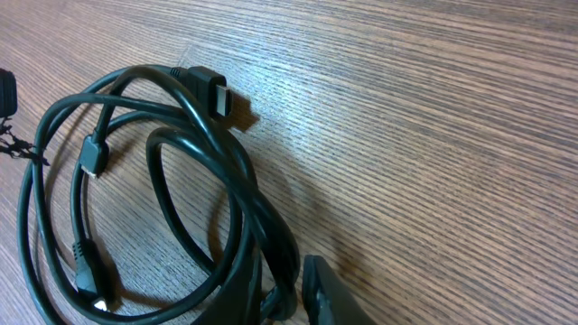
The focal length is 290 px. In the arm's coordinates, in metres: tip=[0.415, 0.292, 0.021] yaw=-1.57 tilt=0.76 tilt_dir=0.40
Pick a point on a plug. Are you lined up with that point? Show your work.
Plug: at (201, 80)
Where the gripper would land if it went straight down: (285, 269)
Error right in the image ≈ -0.049 m
Error up in the image ≈ 0.084 m
Image right, in the arm's axes = (cos(yaw), sin(yaw)) = (cos(-1.57), sin(-1.57)) = (0.001, -1.000)
Image up, in the arm's axes = (-sin(yaw), cos(yaw)) = (1.000, 0.001)
Move = error right × image right + error up × image up = -0.049 × (0.001, -1.000) + 0.084 × (1.000, 0.001) = (0.084, 0.049) m
Target = tip + move = (0.415, 0.292) + (0.084, 0.049) = (0.499, 0.341) m
Length of the move = √(0.084² + 0.049²) = 0.097 m
Lined up (within 0.02 m)? 0.097 ≥ 0.02, so no
